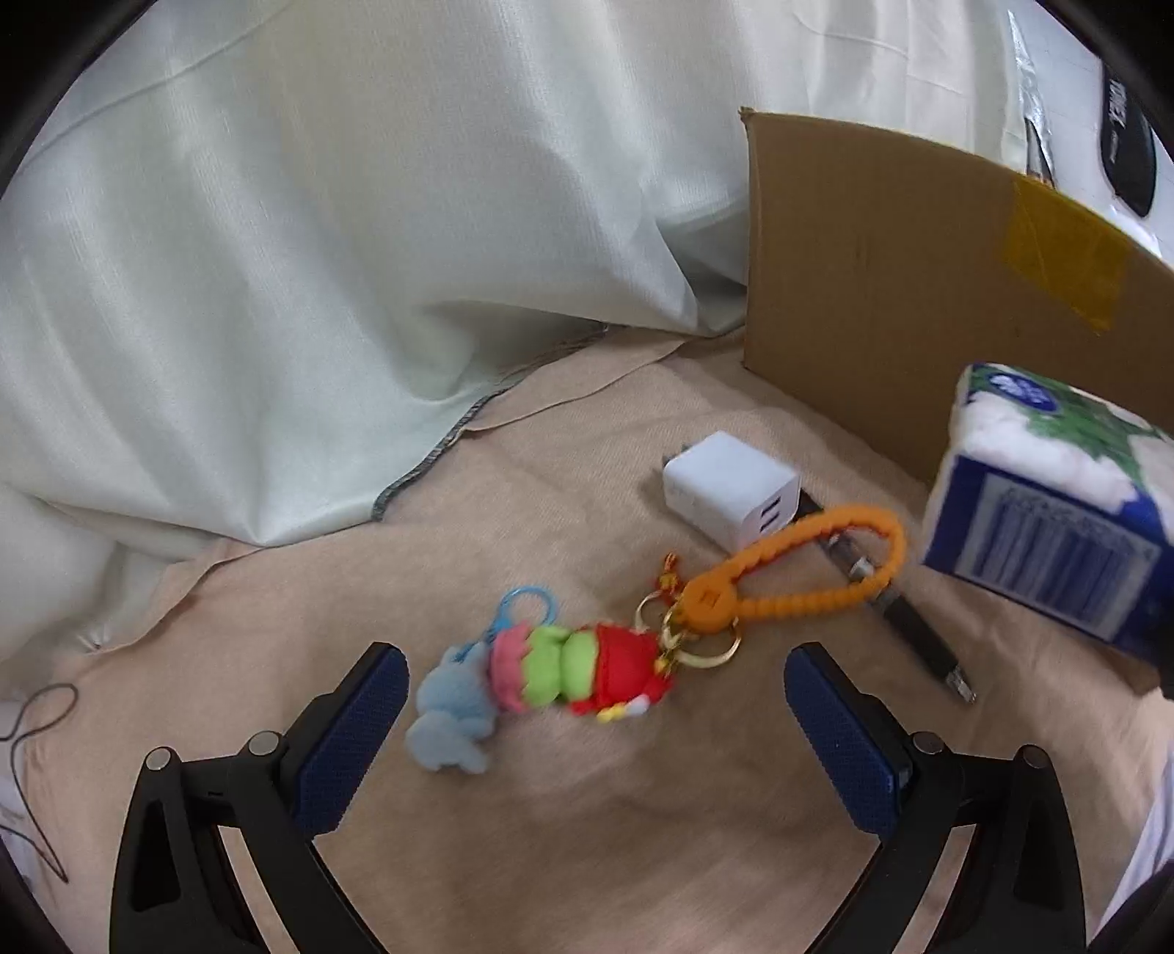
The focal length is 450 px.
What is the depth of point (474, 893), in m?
0.105
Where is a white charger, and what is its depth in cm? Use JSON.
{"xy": [727, 488], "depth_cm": 17.0}
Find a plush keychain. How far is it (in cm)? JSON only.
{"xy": [605, 671], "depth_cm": 13.7}
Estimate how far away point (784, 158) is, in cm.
15.3
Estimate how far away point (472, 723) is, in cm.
13.3
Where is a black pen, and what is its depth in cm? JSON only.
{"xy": [845, 555], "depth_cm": 16.6}
